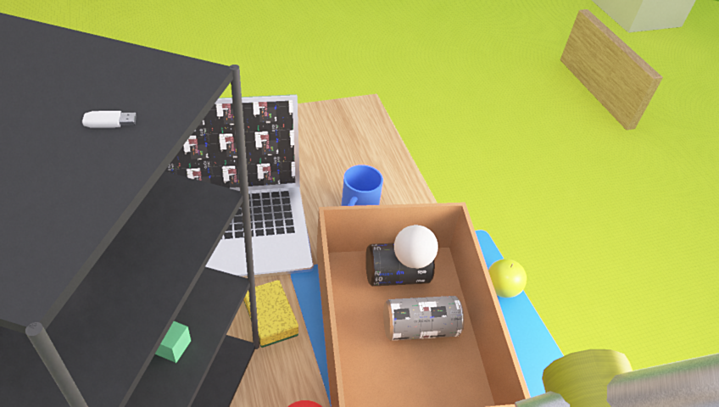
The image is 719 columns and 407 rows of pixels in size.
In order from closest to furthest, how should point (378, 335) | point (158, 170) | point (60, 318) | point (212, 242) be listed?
point (158, 170) → point (60, 318) → point (212, 242) → point (378, 335)

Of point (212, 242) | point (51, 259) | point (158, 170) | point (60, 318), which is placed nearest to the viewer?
point (51, 259)

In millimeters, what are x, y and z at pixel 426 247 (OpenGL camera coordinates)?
(108, -70, -951)

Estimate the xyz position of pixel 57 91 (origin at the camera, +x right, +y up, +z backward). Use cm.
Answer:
(-26.8, 9.9, -52.5)

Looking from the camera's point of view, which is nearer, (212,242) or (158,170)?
(158,170)

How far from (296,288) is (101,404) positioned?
538 millimetres

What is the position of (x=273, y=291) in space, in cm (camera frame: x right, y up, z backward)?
(-14.5, -14.8, -99.7)

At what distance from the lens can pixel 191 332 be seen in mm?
760

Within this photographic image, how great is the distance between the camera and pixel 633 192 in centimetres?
243.0

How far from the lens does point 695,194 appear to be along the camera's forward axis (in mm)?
2452

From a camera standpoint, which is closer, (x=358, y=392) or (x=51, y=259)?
(x=51, y=259)

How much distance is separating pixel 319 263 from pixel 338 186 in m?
0.23

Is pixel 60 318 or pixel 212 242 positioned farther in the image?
pixel 212 242

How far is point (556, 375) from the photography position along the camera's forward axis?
22.27 inches

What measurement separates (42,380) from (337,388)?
377 mm

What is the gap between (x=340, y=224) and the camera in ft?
3.42

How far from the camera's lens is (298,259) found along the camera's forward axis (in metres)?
1.07

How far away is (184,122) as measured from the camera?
1.679 feet

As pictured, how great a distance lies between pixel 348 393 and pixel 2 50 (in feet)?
2.12

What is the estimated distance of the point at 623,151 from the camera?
2608 mm

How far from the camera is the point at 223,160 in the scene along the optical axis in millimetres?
1134

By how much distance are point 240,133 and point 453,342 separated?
549mm

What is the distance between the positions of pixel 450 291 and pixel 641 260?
4.651 ft
